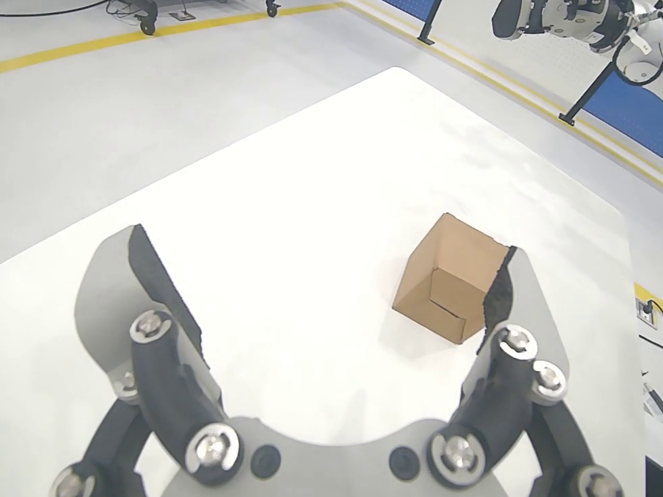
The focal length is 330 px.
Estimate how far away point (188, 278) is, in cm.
28.7
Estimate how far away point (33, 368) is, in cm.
20.8
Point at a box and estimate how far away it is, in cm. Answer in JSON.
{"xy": [448, 276], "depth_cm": 28.0}
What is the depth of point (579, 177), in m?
2.054
